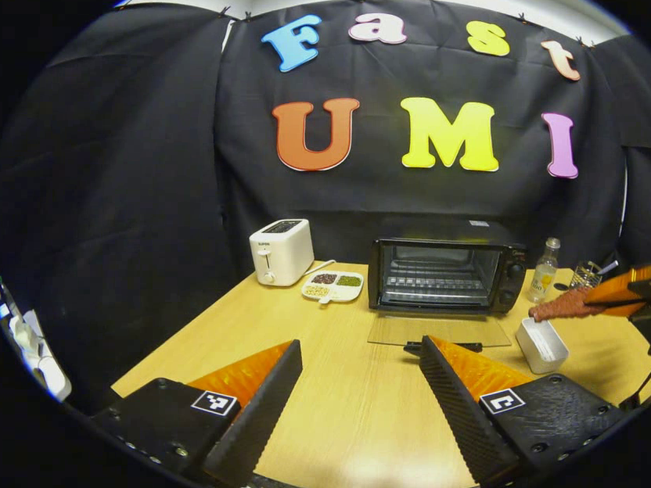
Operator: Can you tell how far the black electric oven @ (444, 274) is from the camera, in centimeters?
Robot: 55.7
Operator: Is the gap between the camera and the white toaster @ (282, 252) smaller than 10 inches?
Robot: no
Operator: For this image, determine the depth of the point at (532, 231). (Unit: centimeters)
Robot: 63.1
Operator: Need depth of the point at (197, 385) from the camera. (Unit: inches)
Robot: 3.4
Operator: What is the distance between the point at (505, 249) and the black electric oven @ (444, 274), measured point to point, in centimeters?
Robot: 19.6
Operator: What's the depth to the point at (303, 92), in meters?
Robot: 0.707
